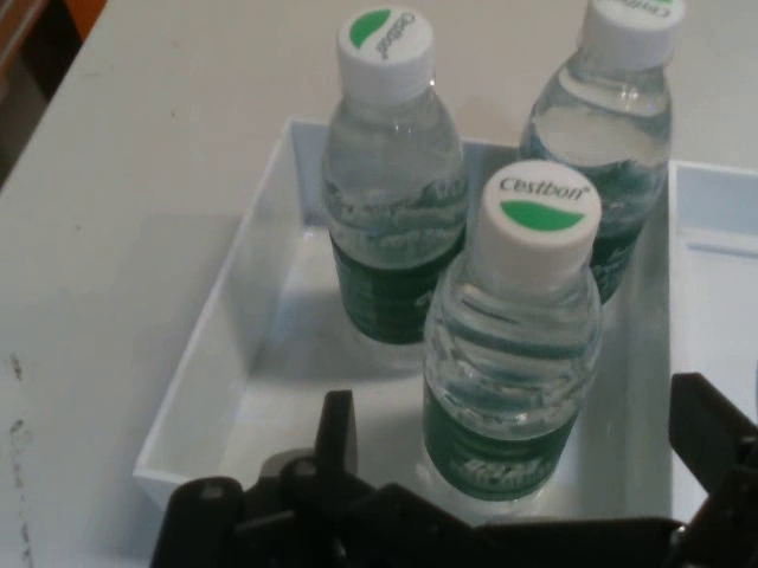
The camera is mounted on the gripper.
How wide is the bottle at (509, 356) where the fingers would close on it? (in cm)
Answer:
I'd say 5.5 cm.
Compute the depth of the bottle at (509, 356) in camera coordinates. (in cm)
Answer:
It's 21.6 cm away.
